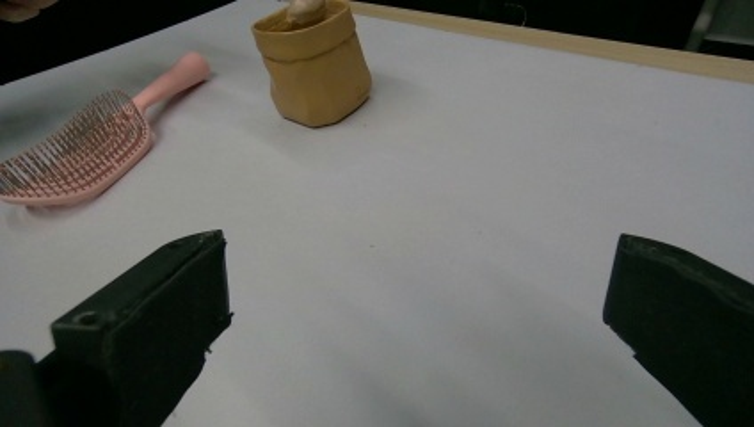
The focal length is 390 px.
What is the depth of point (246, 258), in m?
0.23
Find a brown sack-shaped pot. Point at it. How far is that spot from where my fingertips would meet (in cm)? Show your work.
Where the fingertips would meet: at (406, 236), depth: about 11.2 cm
Brown sack-shaped pot: at (320, 79), depth: about 29.0 cm
Forward = object depth - fingertip depth = 29.0 - 11.2 = 17.8 cm
Right of the fingertips: about -5.0 cm
Down from the fingertips: about -10.7 cm
Total distance = sqrt(forward^2 + right^2 + down^2) = sqrt(17.8^2 + (-5.0)^2 + (-10.7)^2) = 21.4 cm
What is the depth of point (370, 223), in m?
0.23
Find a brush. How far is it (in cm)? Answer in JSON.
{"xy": [70, 168], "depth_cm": 29.9}
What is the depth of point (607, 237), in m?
0.20
